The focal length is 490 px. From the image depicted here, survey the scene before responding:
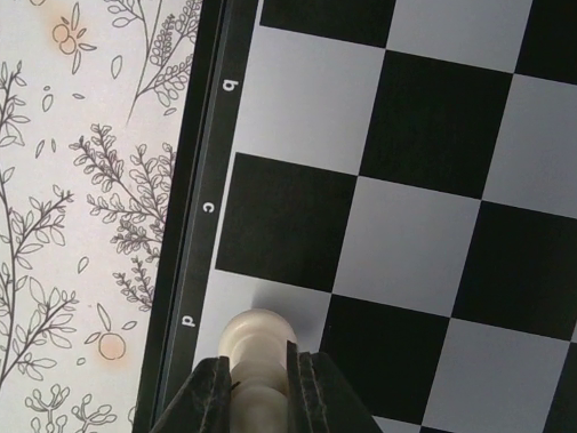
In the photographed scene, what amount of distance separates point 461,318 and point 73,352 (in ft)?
0.383

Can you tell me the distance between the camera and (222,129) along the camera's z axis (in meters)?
0.124

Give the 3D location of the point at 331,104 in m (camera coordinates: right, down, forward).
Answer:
(0.011, -0.028, 0.123)

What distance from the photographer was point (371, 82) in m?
0.122

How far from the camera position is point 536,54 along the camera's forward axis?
12.1cm

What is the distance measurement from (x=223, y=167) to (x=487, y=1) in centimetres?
7.6

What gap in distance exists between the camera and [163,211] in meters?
0.145

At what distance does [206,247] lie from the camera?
5.08 inches

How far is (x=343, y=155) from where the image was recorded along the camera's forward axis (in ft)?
0.411

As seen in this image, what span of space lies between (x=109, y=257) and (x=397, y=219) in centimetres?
8.6

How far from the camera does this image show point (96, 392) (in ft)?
0.507

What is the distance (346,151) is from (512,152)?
0.134 feet

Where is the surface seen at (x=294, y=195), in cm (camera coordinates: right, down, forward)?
(0.1, -0.5, 12.7)

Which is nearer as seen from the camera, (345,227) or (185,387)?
(185,387)

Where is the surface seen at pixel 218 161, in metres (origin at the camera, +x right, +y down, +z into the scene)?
(-0.018, -0.014, 0.126)

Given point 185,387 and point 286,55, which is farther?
point 286,55

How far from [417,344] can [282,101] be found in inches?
2.87

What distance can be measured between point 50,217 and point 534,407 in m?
0.148

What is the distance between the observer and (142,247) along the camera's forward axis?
0.147 metres

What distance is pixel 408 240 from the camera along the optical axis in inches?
5.06

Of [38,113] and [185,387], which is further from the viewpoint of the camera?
[38,113]
